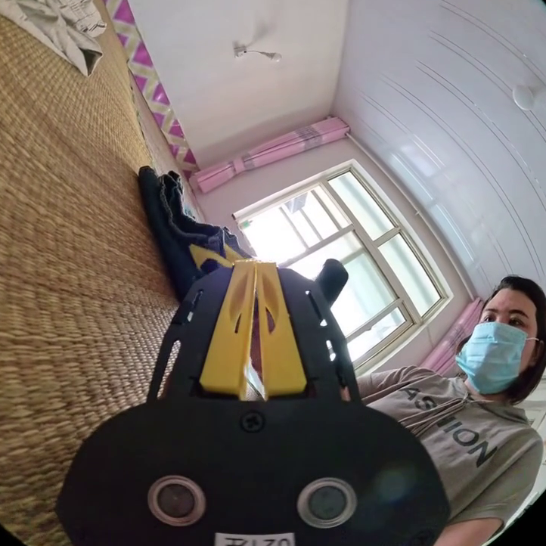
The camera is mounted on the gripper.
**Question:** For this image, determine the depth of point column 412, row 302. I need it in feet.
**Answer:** 8.9

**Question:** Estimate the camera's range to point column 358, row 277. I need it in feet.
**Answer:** 9.6

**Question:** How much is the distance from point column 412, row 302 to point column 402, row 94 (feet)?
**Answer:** 9.2

